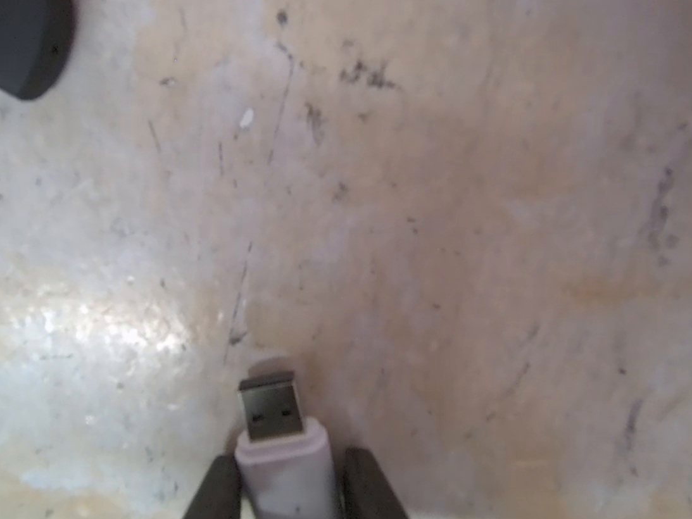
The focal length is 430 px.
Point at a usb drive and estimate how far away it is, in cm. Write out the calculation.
Position in the image: (293, 497)
Edges: (249, 498), (336, 480)
Size in the image = sqrt((336 - 249)**2 + (498 - 480)**2) = 89 px
Real size ~ 1.9 cm
Distance = focal length * real size / size in the image = 430 * 1.9 / 89 = 9.2 cm
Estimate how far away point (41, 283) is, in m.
0.086
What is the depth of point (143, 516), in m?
0.101
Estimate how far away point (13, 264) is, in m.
0.085
